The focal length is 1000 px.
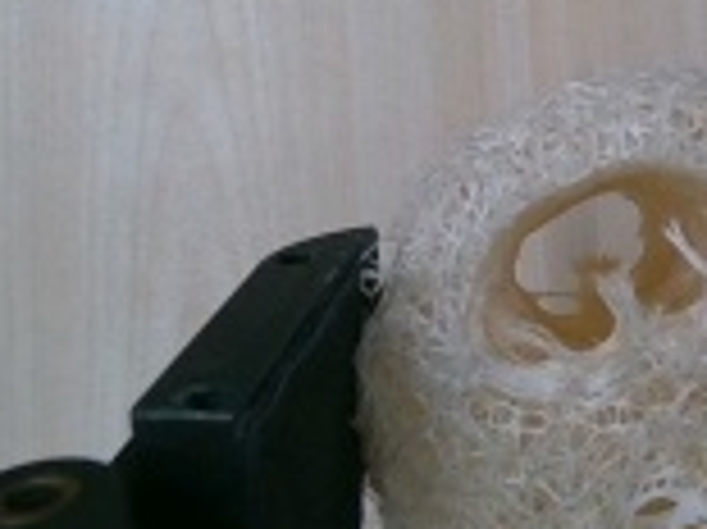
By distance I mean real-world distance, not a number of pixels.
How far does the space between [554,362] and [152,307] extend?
0.166 m

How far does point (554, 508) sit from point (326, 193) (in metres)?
0.156

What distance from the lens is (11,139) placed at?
0.795 feet

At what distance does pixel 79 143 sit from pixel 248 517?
7.11 inches

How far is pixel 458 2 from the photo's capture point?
0.738 ft

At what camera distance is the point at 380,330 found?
8.8 cm

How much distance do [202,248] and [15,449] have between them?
59mm

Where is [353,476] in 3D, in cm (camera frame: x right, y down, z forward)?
(0.0, 1.9, 9.1)

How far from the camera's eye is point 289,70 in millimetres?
231

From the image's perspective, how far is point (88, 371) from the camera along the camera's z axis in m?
0.237

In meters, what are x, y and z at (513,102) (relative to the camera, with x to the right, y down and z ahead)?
(0.036, -0.037, 0.222)

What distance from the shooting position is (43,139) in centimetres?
24.1

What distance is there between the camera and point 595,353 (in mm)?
79

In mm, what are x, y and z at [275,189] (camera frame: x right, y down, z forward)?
(-16, -17, 231)

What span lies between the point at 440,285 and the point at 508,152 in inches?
0.50

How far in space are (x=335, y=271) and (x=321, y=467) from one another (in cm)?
1.8

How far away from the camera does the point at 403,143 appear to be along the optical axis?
22.6cm

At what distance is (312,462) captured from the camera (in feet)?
0.267
